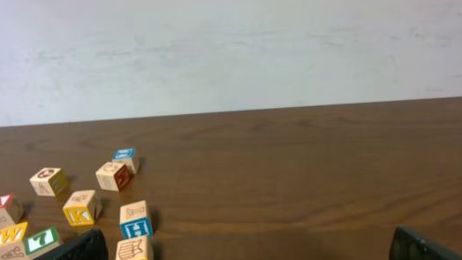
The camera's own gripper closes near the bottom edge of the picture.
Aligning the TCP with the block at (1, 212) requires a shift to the left.
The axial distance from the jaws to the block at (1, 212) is 20 centimetres.
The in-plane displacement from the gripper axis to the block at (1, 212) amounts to 29 centimetres left and 14 centimetres down.
